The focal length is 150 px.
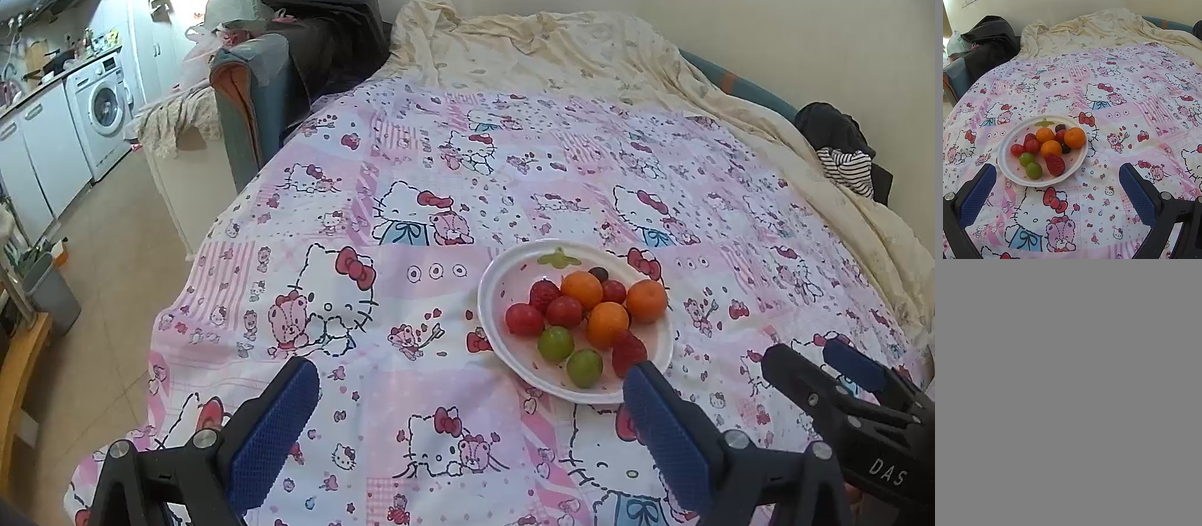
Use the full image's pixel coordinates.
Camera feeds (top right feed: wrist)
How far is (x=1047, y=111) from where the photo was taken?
0.40 meters

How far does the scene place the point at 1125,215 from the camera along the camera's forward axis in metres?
0.19

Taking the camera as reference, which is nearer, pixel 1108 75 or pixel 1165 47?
pixel 1108 75

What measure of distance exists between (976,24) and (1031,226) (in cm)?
182.6

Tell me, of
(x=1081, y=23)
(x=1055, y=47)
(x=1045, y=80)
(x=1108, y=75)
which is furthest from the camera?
(x=1081, y=23)

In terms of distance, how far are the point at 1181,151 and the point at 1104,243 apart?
0.23m

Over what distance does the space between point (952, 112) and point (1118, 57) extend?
74.2 cm

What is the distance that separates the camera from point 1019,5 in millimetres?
1086

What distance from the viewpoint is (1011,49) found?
40.66 inches

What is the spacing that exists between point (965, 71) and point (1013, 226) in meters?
0.68

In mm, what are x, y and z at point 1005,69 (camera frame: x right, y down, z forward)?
(-322, -293, 639)

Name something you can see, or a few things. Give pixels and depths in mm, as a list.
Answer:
- cream blanket [1112,25]: 1120 mm

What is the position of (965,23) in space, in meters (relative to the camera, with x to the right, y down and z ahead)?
(-1.150, -1.163, 1.015)

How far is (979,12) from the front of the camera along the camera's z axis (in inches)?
39.12

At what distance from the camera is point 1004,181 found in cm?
26.7

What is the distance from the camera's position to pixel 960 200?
5.9 cm

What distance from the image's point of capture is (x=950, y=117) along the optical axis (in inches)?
15.41

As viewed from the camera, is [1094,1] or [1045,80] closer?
[1045,80]
